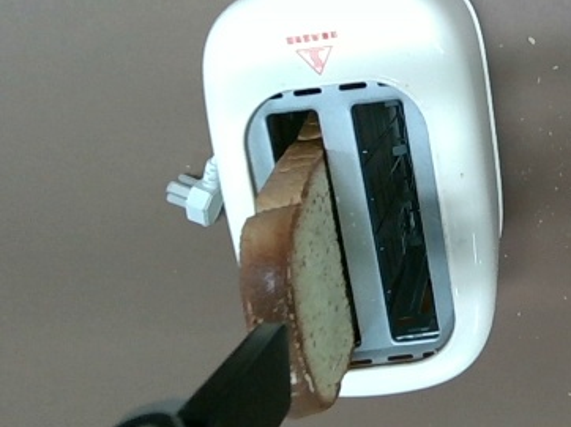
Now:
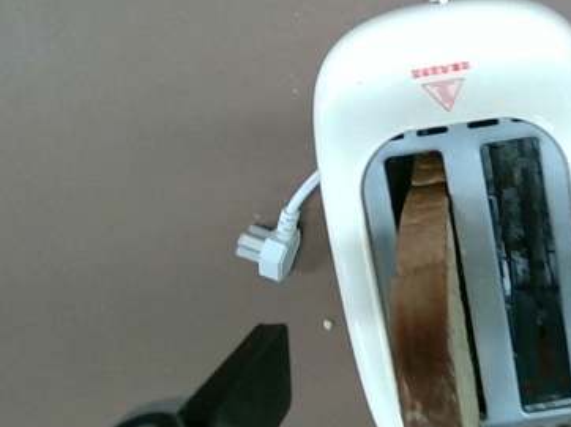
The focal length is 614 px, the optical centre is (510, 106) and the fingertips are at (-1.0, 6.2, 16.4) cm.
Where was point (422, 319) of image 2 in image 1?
[266, 249]
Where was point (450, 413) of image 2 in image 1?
[289, 329]
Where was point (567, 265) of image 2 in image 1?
[428, 213]
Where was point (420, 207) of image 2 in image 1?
[293, 158]
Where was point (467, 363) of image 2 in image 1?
[336, 295]
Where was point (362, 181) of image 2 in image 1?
[245, 134]
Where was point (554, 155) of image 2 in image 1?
[415, 115]
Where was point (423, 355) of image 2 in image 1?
[265, 279]
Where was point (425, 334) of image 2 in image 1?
[267, 262]
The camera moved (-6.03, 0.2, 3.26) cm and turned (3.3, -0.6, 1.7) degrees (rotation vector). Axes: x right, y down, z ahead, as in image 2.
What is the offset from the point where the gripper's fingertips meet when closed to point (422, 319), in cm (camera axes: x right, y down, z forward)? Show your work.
Match in image 1: (266, 249)
Lens distortion: small
Without the rotation = (266, 249) rotated by (-3.3, 0.6, -1.7) degrees = (275, 293)
Parallax in x = 275 - 422 = -147 px
Pixels from centre = 275 - 510 = -235 px
Depth = (focal length * move right - pixels from centre * move ahead) / parallax = (614 * (-6.03) - (-235) * 3.26) / (-147) = (-3702.42 - (-766.1)) / (-147) = -2936.32 / (-147) = 20.0 cm
Right of the camera = (x - centre x) * depth / focal length = (422 - 510) * 20.0 / 614 = -2.9 cm
Down from the camera = (y - centre y) * depth / focal length = (319 - 106) * 20.0 / 614 = 6.9 cm
Offset = (right, down, depth) - fingertips = (-2.9, 6.9, 20.0) - (-1.0, 6.2, 16.4) = (-1.9, 0.7, 3.6) cm
Is that point where the fingertips would close? no
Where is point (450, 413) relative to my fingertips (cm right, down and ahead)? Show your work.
Match in image 1: (289, 329)
Lens distortion: small
Without the rotation = (289, 329) rotated by (-3.3, 0.6, -1.7) degrees = (299, 376)
Parallax in x = 299 - 450 = -151 px
Pixels from centre = 299 - 510 = -211 px
Depth = (focal length * move right - pixels from centre * move ahead) / parallax = (614 * (-6.03) - (-211) * 3.26) / (-151) = (-3702.42 - (-687.86)) / (-151) = -3014.56 / (-151) = 20.0 cm
Right of the camera ~ -2.0 cm
Down from the camera ~ 10.2 cm
Offset = (right, down, depth) - fingertips = (-2.0, 10.2, 20.0) - (-1.0, 6.2, 16.4) = (-1.0, 4.0, 3.6) cm
Is that point where the fingertips would close? no
